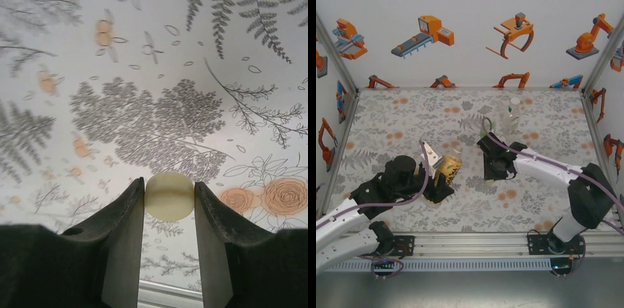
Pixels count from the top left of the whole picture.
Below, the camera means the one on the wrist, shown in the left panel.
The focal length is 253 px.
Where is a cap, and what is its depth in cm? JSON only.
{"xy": [169, 200], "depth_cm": 14.1}
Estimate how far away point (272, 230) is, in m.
0.228
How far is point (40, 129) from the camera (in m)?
0.217
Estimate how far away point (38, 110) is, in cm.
20.8
